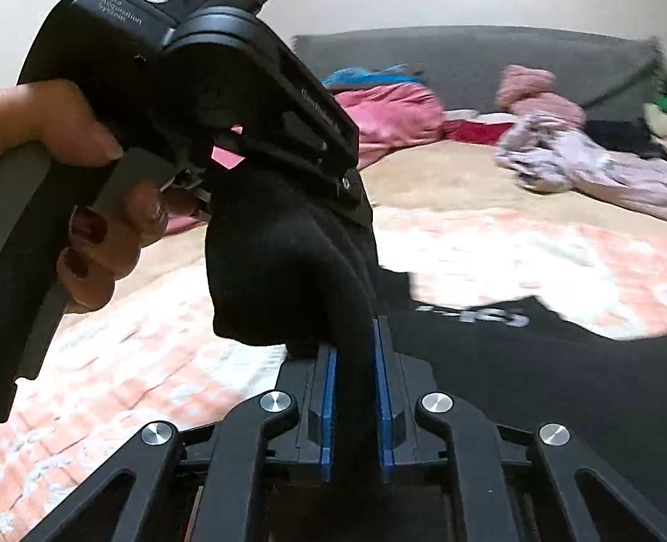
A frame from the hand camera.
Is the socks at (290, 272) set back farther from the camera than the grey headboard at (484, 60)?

no

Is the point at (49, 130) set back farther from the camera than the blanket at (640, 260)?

no

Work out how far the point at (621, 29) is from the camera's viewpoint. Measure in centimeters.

132 cm

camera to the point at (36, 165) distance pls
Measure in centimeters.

8 cm

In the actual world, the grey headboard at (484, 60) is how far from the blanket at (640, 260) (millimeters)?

1671 mm

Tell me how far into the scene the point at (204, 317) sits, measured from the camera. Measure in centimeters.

36 cm

